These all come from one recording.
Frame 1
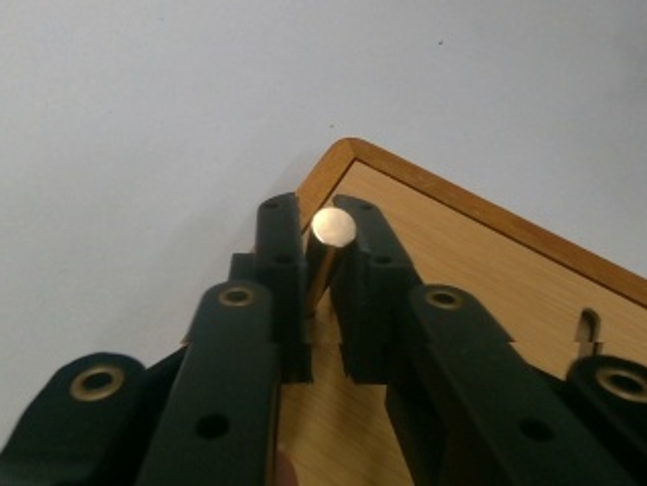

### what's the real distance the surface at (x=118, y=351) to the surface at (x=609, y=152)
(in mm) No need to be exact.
202 millimetres

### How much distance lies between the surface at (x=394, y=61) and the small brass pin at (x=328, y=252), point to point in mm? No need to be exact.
143 millimetres

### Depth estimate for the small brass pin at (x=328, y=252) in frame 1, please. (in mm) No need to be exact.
90 millimetres

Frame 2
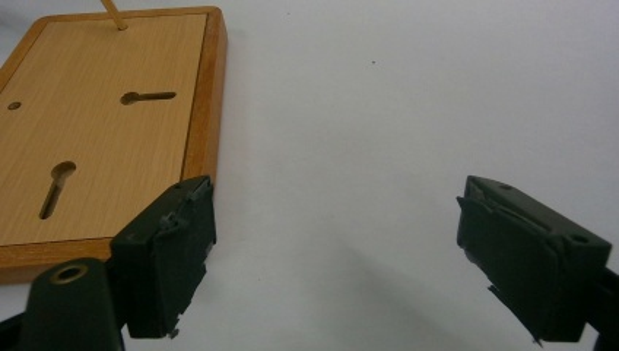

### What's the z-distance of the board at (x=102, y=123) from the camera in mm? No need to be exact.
153 millimetres

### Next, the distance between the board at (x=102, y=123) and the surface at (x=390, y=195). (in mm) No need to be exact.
144 millimetres

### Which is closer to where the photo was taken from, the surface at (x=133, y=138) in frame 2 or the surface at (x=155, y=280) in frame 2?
The surface at (x=155, y=280) in frame 2

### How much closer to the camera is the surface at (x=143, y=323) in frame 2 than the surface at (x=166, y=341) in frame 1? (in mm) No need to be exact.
54 millimetres

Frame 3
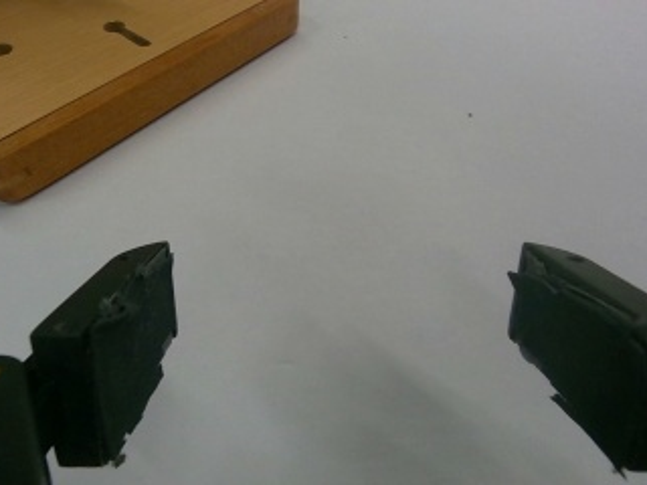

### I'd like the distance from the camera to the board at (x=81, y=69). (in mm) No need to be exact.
173 millimetres

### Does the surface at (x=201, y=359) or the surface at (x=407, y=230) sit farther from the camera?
The surface at (x=407, y=230)

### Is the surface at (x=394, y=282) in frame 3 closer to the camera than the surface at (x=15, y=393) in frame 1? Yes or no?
No

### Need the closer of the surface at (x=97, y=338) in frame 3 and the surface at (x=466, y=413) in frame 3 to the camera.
The surface at (x=97, y=338) in frame 3

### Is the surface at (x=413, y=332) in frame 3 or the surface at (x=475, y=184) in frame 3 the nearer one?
The surface at (x=413, y=332) in frame 3

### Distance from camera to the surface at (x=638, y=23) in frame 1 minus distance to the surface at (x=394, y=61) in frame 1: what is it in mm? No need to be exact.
54 millimetres

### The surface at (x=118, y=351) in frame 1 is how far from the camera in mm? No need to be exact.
115 millimetres

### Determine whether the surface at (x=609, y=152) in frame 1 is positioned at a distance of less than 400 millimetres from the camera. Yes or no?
Yes

